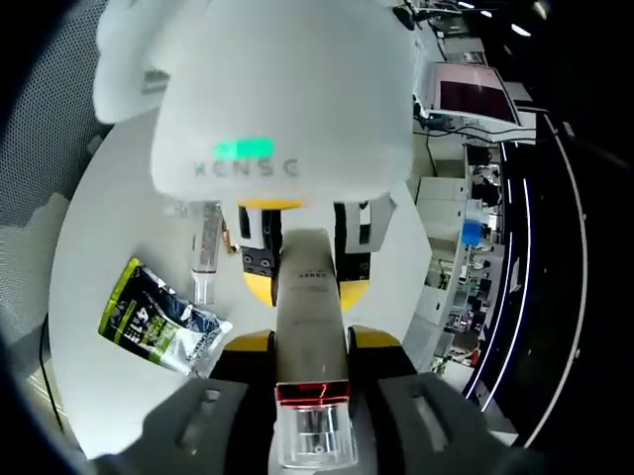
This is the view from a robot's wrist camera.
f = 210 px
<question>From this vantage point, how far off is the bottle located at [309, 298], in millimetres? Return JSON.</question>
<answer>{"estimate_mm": 116}</answer>
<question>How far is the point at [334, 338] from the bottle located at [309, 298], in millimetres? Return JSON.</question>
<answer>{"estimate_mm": 28}</answer>
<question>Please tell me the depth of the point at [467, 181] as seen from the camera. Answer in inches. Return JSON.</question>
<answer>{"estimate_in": 86.9}</answer>
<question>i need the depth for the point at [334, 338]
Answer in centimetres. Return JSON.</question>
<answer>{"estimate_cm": 9.7}</answer>
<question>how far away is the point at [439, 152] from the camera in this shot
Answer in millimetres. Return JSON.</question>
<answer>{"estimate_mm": 2757}</answer>
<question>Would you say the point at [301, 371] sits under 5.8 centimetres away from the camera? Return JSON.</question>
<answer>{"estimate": false}</answer>
